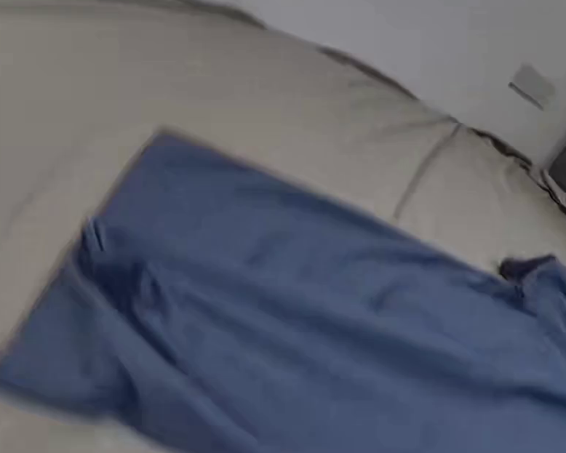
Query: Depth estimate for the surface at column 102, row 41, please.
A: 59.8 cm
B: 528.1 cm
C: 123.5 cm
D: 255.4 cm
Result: A
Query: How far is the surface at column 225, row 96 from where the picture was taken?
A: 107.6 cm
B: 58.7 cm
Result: B
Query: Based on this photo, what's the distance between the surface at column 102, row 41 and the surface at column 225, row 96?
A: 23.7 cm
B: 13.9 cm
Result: A
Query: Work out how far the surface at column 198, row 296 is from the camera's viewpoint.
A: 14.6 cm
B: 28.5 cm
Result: B
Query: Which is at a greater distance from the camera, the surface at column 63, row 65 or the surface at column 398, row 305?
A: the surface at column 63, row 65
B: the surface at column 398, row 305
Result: A
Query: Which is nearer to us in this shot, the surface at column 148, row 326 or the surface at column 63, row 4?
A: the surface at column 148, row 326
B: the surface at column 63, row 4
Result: A
